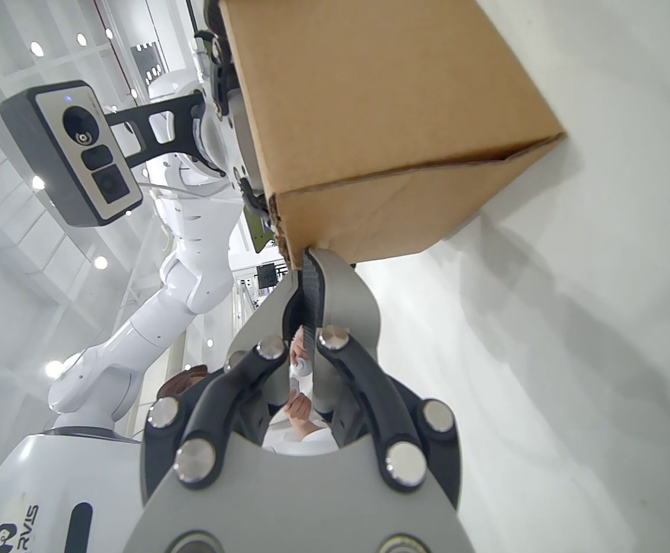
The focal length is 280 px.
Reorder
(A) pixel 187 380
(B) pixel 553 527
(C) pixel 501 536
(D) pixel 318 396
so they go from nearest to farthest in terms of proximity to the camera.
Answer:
(D) pixel 318 396 → (B) pixel 553 527 → (C) pixel 501 536 → (A) pixel 187 380

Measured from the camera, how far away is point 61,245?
11.835 ft

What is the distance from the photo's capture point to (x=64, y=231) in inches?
142.96

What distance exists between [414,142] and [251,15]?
66 mm

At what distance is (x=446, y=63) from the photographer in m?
0.076

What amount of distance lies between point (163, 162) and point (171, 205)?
59mm

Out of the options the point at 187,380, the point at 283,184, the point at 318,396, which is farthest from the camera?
the point at 187,380

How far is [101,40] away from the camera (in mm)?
4151

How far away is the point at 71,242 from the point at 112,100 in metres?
2.810

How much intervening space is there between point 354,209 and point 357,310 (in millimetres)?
34

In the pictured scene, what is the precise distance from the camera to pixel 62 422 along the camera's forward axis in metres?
0.399

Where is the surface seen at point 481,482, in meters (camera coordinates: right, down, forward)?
(0.091, 0.127, 0.173)

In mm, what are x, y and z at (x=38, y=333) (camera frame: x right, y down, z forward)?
(-3909, 767, 3232)

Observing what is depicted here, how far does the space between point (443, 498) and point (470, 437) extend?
14.8cm

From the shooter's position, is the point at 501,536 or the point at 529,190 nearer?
the point at 529,190

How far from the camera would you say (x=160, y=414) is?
0.064 metres

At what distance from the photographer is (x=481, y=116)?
7.3 cm

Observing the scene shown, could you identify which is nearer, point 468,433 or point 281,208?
point 281,208

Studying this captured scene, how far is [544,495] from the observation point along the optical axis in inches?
4.64

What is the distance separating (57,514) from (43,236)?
16.041ft

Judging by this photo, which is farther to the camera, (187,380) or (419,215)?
(187,380)

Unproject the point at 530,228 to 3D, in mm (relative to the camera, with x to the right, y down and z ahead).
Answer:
(65, -16, 93)

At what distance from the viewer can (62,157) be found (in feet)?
0.356
